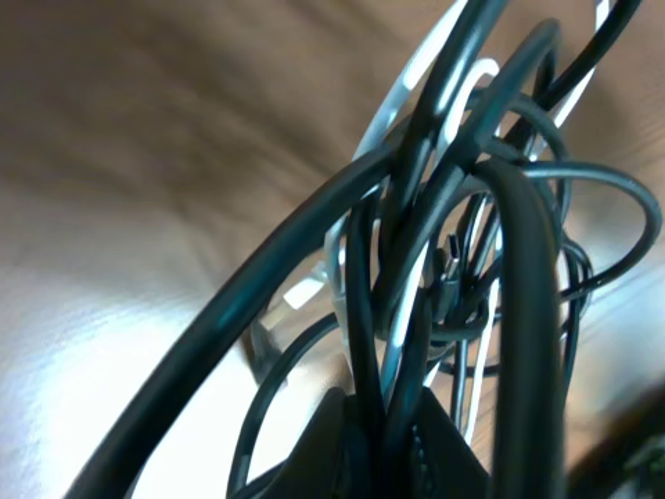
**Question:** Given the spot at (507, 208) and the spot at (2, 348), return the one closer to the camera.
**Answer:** The spot at (507, 208)

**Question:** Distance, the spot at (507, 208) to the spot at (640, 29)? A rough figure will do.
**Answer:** Around 15in

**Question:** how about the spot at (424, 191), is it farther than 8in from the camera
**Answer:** Nope

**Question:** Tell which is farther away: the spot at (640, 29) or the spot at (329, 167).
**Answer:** The spot at (640, 29)

